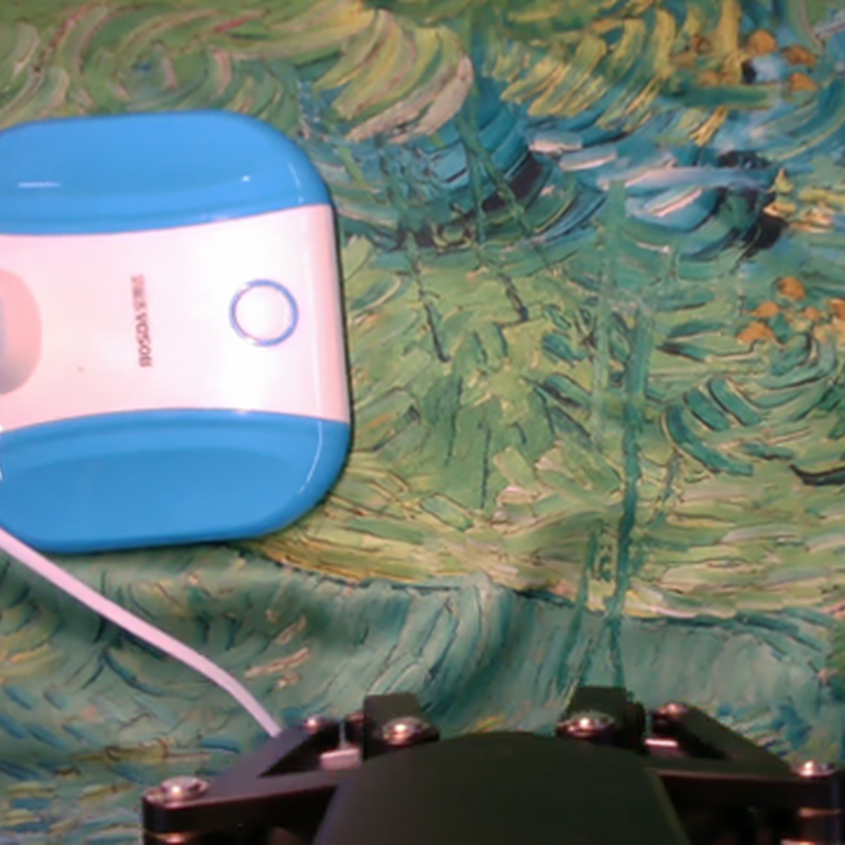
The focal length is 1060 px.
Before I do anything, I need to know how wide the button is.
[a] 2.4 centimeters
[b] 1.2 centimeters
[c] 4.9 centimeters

[a]

